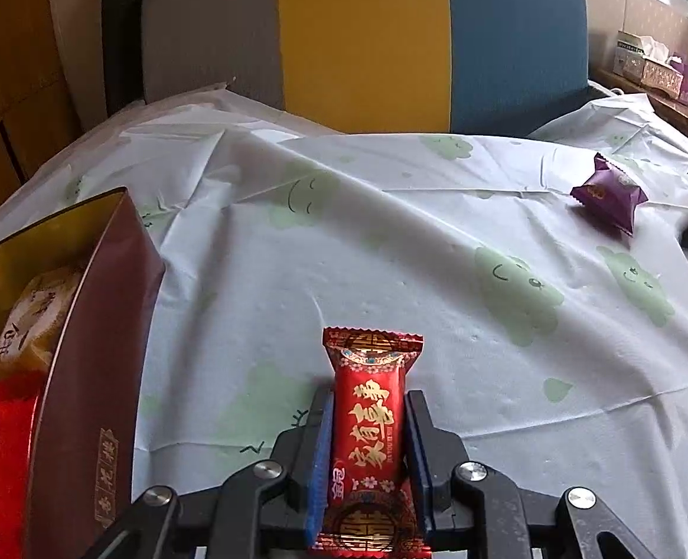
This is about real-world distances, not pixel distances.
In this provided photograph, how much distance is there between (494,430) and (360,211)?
13.8 centimetres

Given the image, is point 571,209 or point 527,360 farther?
point 571,209

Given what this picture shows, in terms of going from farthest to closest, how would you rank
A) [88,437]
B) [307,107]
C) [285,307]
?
1. [307,107]
2. [285,307]
3. [88,437]

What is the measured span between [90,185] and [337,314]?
32.6 cm

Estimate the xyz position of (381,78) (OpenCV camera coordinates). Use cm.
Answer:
(7.7, -45.3, 72.3)

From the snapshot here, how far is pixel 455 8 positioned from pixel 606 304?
786mm

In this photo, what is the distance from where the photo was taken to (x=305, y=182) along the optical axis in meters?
0.23

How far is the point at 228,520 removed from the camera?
0.189ft

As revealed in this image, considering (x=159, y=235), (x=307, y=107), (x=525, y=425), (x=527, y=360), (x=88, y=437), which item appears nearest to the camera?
(x=88, y=437)

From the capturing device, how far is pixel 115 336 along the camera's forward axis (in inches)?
4.86

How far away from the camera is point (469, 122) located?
2.493 feet

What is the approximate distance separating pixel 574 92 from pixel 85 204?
0.98 metres

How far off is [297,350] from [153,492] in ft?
0.29

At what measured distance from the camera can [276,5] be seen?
640 mm

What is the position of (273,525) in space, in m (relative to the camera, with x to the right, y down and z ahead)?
(-0.016, 0.050, 0.062)

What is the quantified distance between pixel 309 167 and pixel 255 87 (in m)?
0.66

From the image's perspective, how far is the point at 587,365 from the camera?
0.13 meters

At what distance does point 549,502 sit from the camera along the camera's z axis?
0.203 feet

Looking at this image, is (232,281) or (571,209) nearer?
(232,281)

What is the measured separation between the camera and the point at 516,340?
14.2cm

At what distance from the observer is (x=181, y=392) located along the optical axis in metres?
0.13

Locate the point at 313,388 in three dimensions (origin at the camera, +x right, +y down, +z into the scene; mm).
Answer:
(-12, 41, 132)
